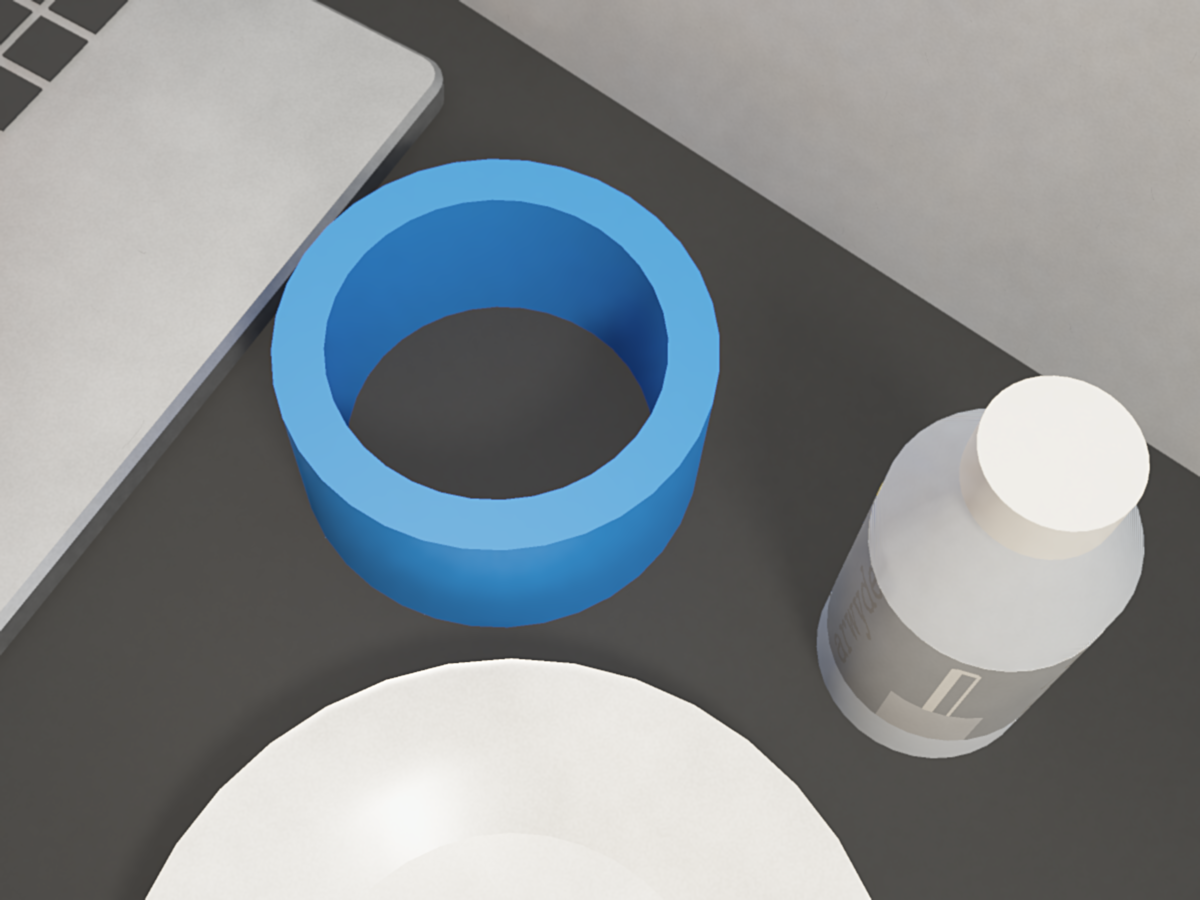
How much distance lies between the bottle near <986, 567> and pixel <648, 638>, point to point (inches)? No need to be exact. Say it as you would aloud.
four inches

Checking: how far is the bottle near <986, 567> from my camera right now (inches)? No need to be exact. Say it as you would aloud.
eleven inches

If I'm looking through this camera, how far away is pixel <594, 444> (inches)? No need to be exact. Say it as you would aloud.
sixteen inches

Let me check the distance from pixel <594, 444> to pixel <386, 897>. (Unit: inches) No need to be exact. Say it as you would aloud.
five inches

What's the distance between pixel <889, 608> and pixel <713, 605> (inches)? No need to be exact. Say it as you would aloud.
three inches

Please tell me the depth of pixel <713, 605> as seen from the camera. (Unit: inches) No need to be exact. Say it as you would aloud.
fifteen inches

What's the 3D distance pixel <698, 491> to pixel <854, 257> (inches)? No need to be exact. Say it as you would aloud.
three inches

